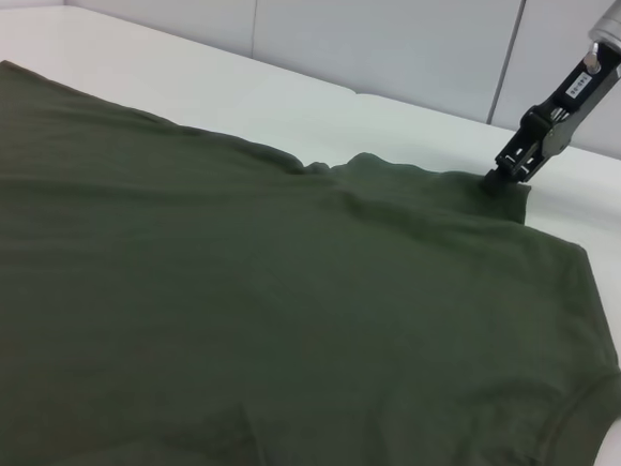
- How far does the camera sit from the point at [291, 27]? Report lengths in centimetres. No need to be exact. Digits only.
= 96
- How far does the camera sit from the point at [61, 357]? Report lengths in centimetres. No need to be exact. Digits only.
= 34
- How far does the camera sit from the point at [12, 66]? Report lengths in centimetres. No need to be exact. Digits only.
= 74
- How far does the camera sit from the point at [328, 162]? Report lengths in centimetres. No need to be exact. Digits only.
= 66
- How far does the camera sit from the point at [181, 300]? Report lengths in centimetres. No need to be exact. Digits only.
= 40
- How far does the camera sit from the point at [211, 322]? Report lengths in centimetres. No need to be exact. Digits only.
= 38
